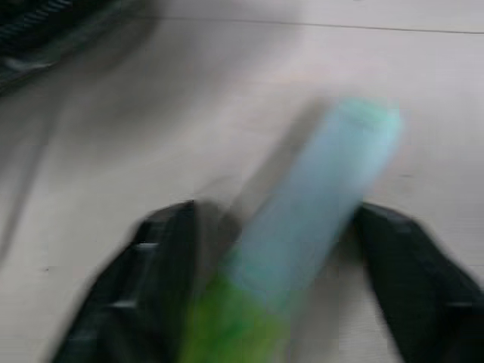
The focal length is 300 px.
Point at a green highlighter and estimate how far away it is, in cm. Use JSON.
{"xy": [239, 318], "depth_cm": 7.5}
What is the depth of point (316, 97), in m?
0.125
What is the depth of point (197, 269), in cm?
9.6
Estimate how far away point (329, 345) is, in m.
0.080
